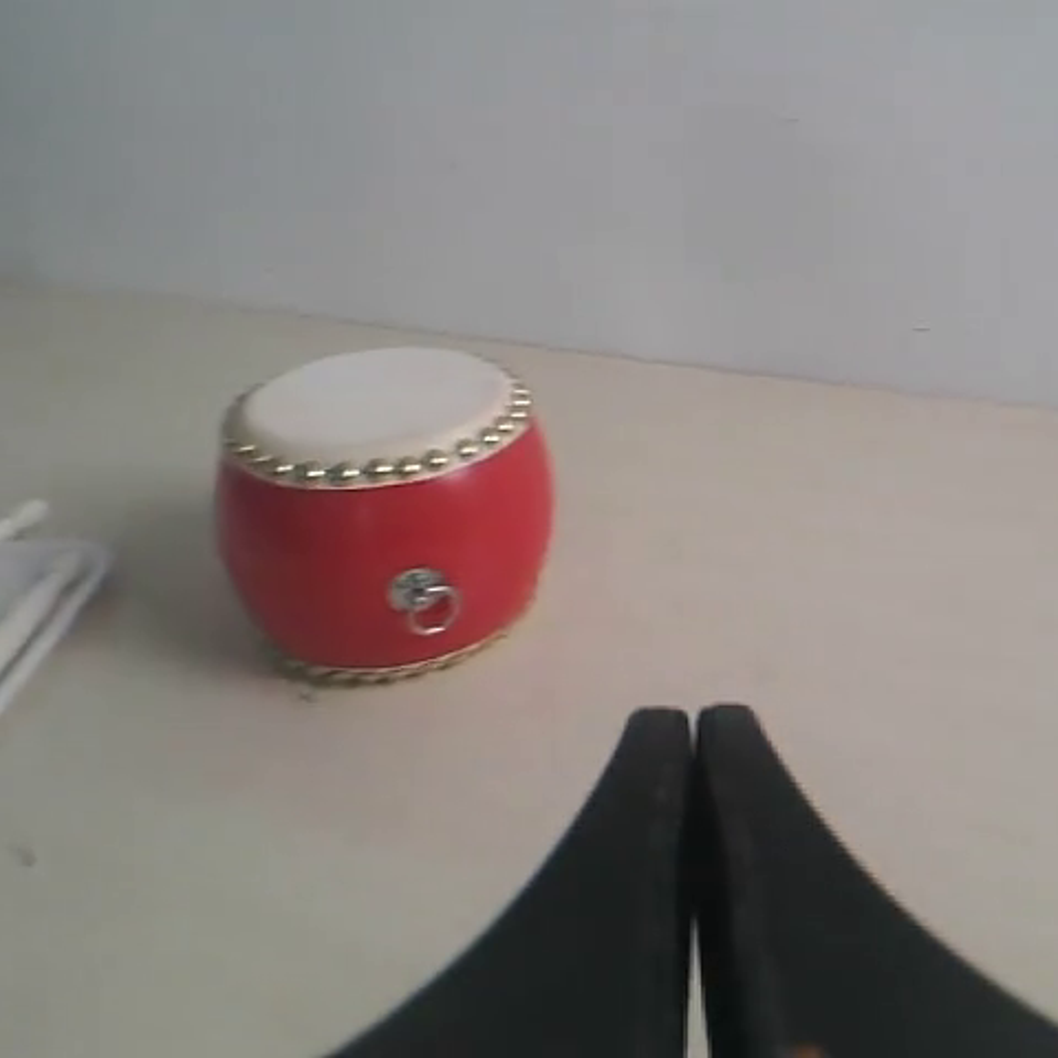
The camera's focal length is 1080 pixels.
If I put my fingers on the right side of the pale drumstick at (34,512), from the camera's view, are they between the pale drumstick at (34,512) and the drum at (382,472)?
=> yes
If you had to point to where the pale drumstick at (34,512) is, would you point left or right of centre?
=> left
